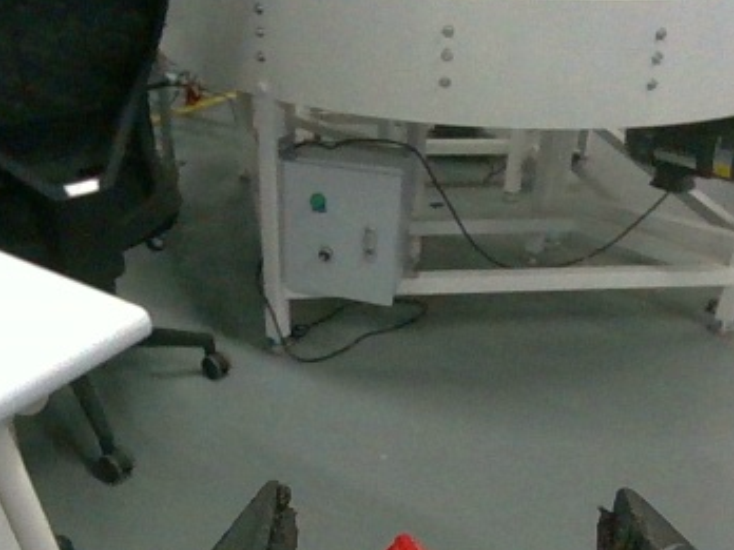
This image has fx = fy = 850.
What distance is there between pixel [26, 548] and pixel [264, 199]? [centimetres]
115.0 cm

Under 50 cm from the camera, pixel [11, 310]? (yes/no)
no

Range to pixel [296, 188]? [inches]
71.2 in

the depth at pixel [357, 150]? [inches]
72.4 in

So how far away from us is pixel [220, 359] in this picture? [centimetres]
191.4 cm

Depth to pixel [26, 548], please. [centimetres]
75.8 cm

